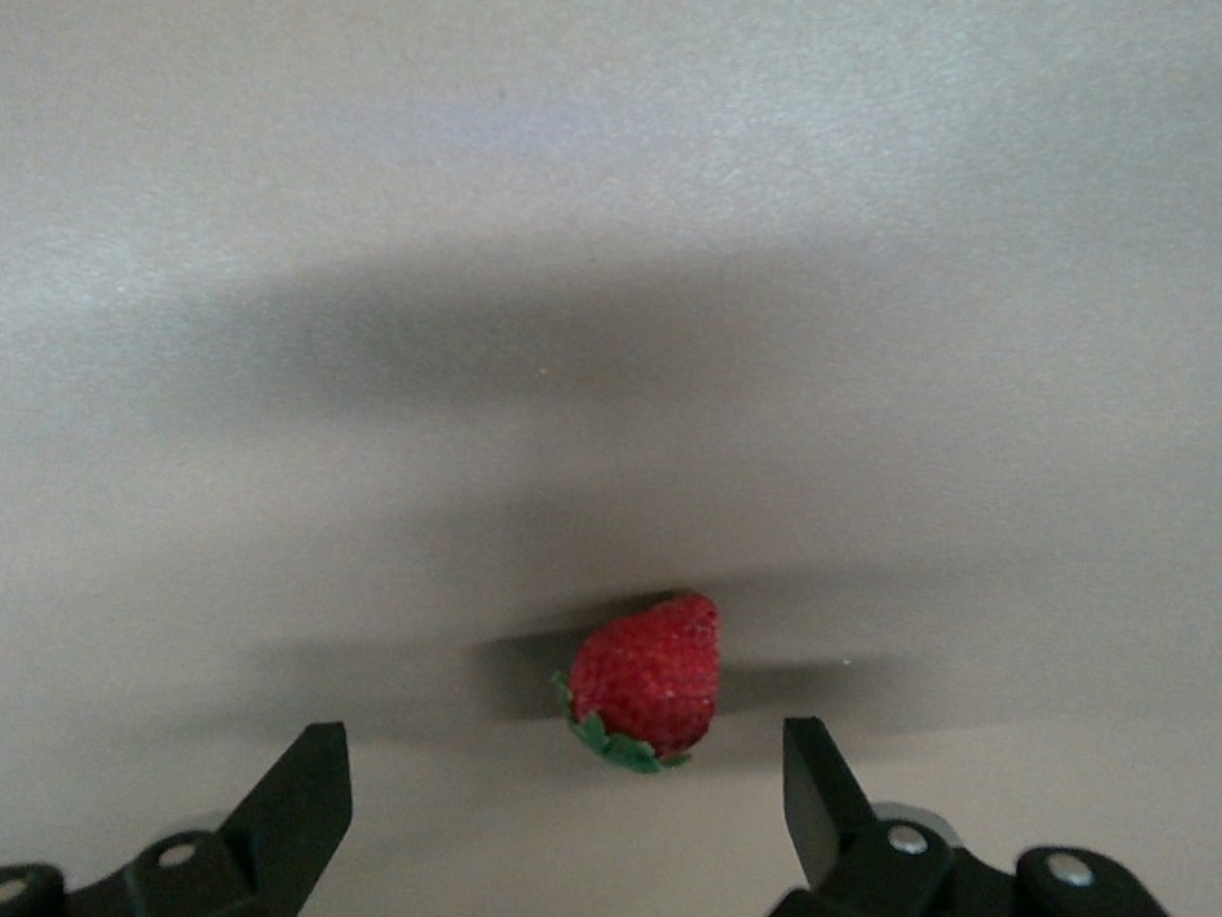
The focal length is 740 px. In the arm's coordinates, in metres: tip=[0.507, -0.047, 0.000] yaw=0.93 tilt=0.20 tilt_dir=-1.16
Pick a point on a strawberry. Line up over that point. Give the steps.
Strawberry: at (638, 692)
Going straight down, the gripper lands at: (572, 707)
Error right in the picture ≈ 0.017 m
Error up in the picture ≈ 0.021 m
Picture right, in the arm's axes = (cos(yaw), sin(yaw)) = (cos(0.93), sin(0.93)) = (0.598, 0.802)
Picture up, in the arm's axes = (-sin(yaw), cos(yaw)) = (-0.802, 0.598)
Move = error right · picture right + error up · picture up = 0.017 · (0.598, 0.802) + 0.021 · (-0.802, 0.598) = (-0.007, 0.026) m
New position = tip + move = (0.507, -0.047) + (-0.007, 0.026) = (0.500, -0.021) m
Distance to move = √((-0.007)² + 0.026²) = 0.027 m
Lined up already (within 0.02 m)? 0.027 ≥ 0.02, so no
